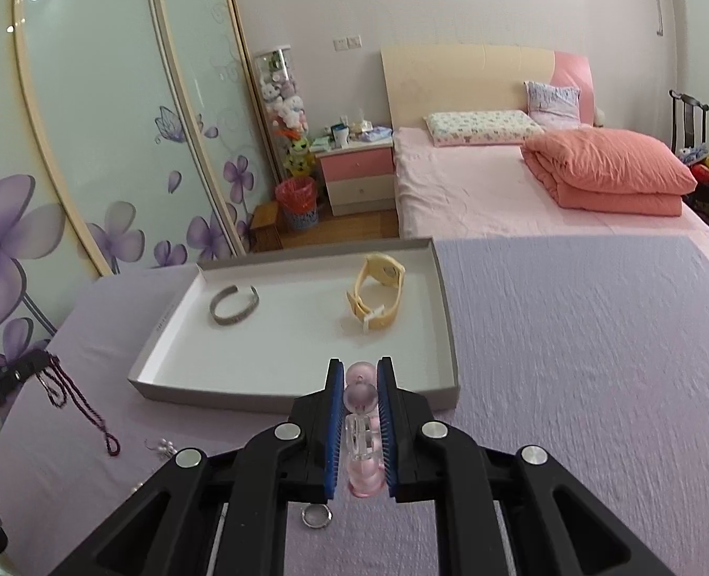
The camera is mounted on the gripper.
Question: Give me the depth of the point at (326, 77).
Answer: Looks like 1.82 metres.

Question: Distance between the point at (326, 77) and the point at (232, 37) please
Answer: It's about 0.72 metres.

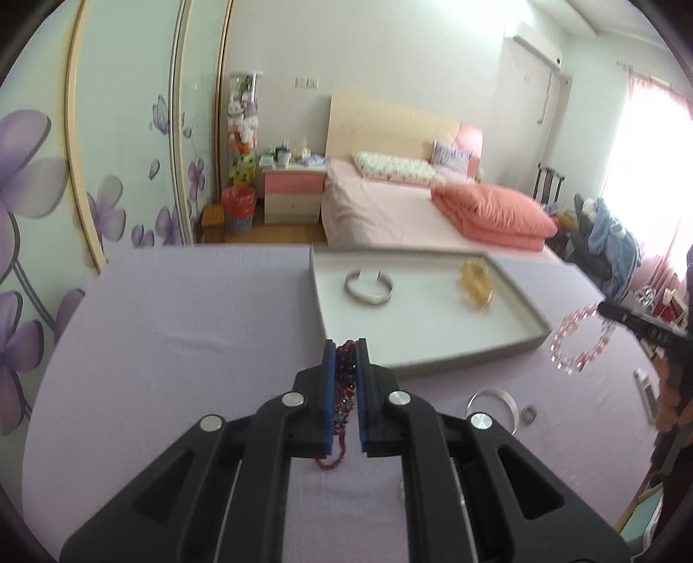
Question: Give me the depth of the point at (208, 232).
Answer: Looks like 1.51 metres.

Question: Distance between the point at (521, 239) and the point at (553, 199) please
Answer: It's about 1.68 metres.

